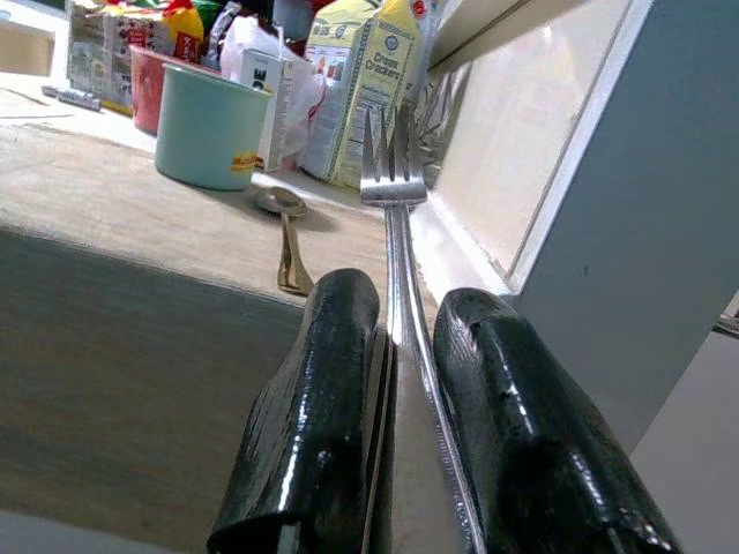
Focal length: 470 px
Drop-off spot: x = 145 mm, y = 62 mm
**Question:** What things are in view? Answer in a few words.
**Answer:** Fork, spoon, cups, food packages, black gripper fingers.

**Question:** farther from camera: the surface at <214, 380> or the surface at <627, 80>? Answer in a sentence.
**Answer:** Of the surface at <214, 380> and the surface at <627, 80>, the more distant from the viewpoint is the surface at <214, 380>.

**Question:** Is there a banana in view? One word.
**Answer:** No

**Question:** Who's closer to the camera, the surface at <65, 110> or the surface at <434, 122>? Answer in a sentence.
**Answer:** Depth-wise, of the surface at <65, 110> and the surface at <434, 122>, the nearer is the surface at <65, 110>.

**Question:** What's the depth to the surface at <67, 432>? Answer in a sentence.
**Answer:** Measured from the camera, the surface at <67, 432> is 23.5 cm away.

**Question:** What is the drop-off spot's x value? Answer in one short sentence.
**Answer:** The drop-off spot's x value is 145 mm.

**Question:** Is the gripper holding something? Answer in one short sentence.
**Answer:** Yes, the gripper is holding a fork.

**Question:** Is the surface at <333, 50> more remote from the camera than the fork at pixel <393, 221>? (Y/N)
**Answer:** Y

